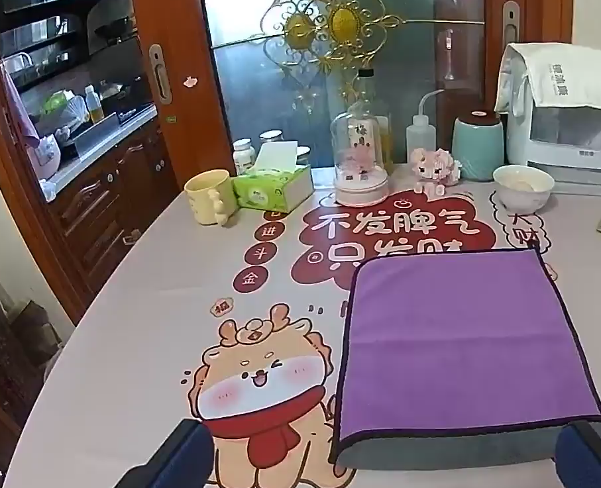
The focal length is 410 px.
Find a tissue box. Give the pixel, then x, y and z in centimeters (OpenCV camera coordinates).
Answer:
(273,188), at (-5.1, -10.5, 76.7)

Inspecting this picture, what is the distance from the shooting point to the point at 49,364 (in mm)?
1406

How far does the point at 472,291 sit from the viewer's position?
510mm

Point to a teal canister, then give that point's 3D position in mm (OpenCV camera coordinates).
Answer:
(479, 145), at (343, -206, 739)

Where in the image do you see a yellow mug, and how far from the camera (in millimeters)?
(209, 198), 758 millimeters

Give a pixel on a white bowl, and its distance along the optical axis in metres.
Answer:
(523, 186), 0.658 metres

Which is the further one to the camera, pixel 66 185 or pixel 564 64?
pixel 66 185

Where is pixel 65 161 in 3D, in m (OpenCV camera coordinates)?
(-1.059, -0.402, 1.586)

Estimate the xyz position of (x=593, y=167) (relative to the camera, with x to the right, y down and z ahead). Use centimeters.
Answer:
(55.0, -17.4, 63.2)

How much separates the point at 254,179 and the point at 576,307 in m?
0.60

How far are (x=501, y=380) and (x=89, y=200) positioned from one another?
1.69 metres

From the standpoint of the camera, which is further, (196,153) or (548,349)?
(196,153)

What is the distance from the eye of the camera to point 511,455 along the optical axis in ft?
1.01

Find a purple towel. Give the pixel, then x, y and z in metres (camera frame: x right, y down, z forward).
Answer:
(459, 343), at (0.186, 0.116, 0.443)

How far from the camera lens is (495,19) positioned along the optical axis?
698 mm

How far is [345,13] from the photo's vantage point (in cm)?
77.2

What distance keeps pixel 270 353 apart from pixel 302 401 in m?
0.09

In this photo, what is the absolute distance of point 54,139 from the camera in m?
1.52

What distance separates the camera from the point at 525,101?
0.63 metres

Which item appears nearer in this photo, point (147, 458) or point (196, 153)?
point (147, 458)

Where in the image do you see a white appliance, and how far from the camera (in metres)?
(575, 125), 0.615 metres

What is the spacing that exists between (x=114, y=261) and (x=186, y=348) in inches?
55.37

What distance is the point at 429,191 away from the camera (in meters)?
0.76
